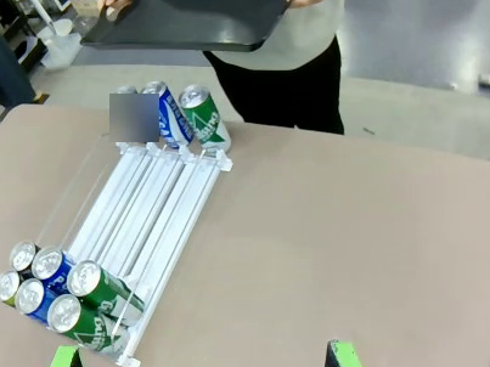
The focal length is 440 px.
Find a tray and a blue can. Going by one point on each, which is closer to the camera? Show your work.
Tray: pixel (204, 7), depth ~ 70.0 cm
Blue can: pixel (52, 264), depth ~ 57.8 cm
Comparison: 57.8 < 70.0
Closer: blue can
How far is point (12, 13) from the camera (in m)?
2.98
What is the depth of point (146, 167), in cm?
80.7
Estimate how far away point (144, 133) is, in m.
0.80
